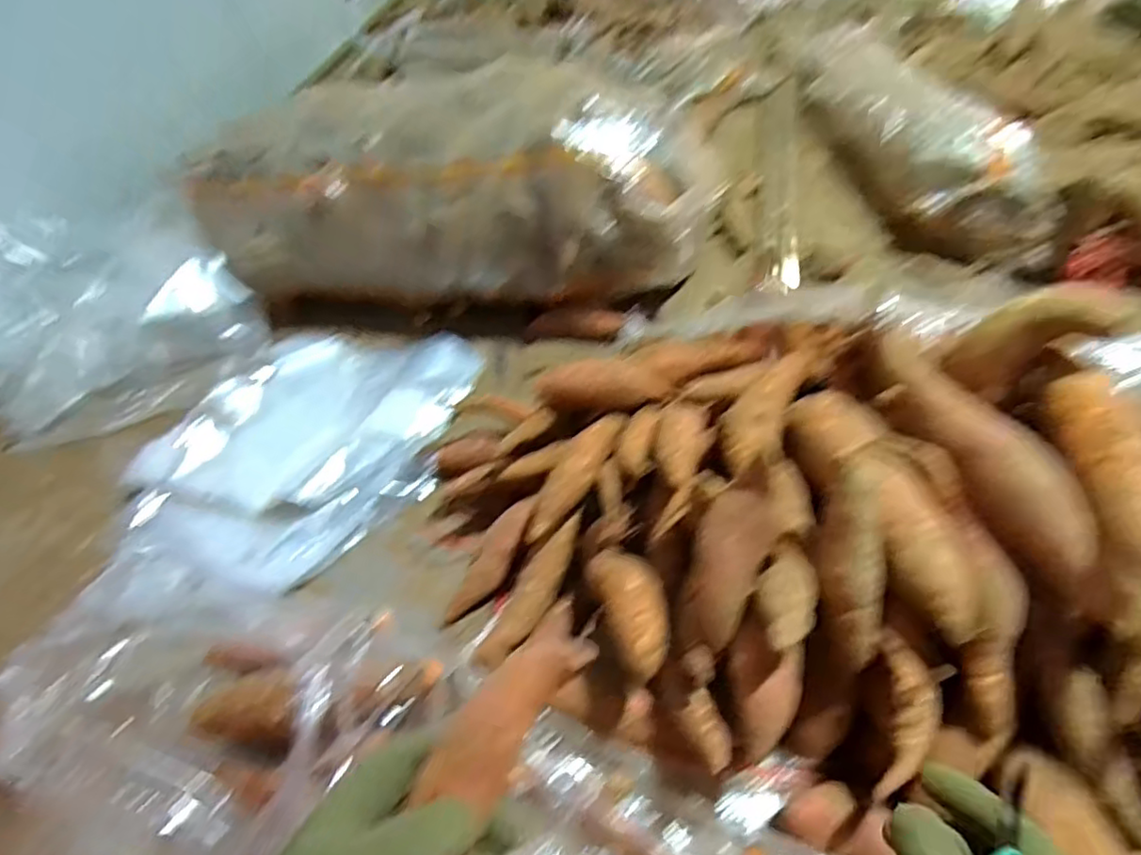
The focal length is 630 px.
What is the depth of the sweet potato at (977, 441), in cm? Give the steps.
Endpoints: (880, 332), (1093, 567)
True size: about 21.3 cm
Size in pixels = sqrt((1093 - 880)^2 + (567 - 332)^2) = 317 px
Distance from the camera = focal length * true size / size in pixels = 630 * 21.3 / 317 = 42.3 cm
